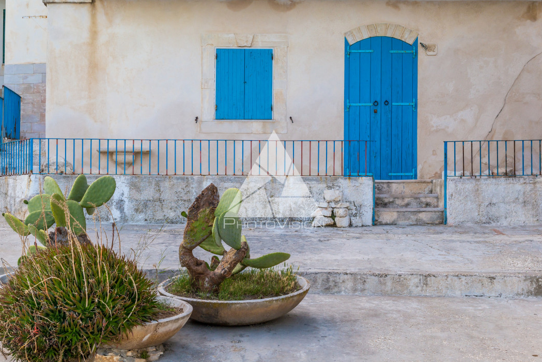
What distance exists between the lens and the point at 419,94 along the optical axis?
8.43 meters

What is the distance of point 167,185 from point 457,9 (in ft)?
18.9

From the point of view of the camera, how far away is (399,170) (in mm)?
8463

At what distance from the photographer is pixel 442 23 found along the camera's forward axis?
27.6 feet

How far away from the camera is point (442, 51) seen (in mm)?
8420

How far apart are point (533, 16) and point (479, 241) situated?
487cm

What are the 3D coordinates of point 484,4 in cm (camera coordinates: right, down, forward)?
(370, -305, 842)

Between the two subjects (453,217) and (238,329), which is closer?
(238,329)

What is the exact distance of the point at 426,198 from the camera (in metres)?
7.67

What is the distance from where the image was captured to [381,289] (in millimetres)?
3990

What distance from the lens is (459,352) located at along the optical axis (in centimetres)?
257

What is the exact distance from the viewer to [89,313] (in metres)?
2.21

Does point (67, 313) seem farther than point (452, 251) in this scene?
No

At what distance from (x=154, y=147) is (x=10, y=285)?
6.25m

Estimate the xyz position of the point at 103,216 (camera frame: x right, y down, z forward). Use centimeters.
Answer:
(-250, 53, 730)

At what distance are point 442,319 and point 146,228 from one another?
474cm

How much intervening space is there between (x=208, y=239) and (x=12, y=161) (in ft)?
22.5

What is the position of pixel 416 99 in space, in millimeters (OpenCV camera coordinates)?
(2509, -1415, 8433)

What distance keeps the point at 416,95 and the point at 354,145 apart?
1367 mm

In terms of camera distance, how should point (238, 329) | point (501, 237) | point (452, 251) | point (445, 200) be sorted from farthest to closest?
point (445, 200) → point (501, 237) → point (452, 251) → point (238, 329)

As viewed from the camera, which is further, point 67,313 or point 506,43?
point 506,43

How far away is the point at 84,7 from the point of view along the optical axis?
8.48 metres

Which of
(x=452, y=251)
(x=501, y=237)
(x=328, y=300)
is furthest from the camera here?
(x=501, y=237)
